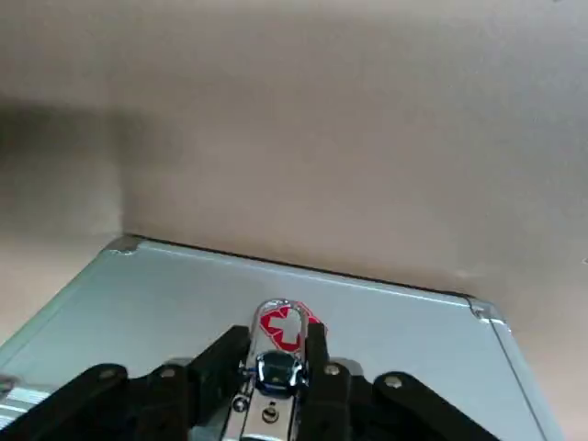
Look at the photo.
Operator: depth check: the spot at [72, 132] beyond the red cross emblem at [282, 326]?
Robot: Yes.
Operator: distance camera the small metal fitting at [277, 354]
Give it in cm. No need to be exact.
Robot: About 14 cm.
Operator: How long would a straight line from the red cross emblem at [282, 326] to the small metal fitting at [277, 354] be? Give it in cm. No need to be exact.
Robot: About 3 cm.
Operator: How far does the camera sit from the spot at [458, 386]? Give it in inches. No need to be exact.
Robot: About 6 in.
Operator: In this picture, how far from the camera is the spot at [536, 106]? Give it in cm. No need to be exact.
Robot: About 16 cm.
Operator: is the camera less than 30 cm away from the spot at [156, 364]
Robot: Yes.
